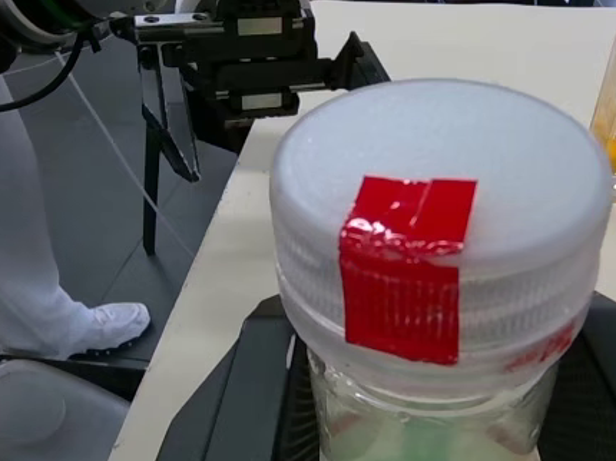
Q1. Tell me if the cap @ (x=440, y=215) is beyond 0.02 metres from the camera. Write 1 for yes and 0 for no.
A1. 1

Q2. In terms of distance from the camera, by what margin does the point at (x=7, y=251) exceed the point at (x=403, y=129)? Give it in m. Round it. Number only.
A2. 0.91

Q3. The point at (x=0, y=23) further away than the point at (x=313, y=394)? Write 1 for yes and 0 for no.
A3. 1

Q4. Tell me the distance from the viewpoint to the point at (x=492, y=215). Give it in m. Round it. Number only.
A4. 0.05

Q5. Along the viewing direction, how far away is the point at (x=520, y=153)? Give it in m. Round it. Number only.
A5. 0.06

Q6. Quick sanity check: the point at (x=291, y=381) more than 0.1 metres out from the camera? Write 1 for yes and 0 for no.
A6. 0

Q7. The cap @ (x=440, y=215) is how far from the point at (x=7, y=251)? Give it in m. Round it. Number only.
A7. 1.05

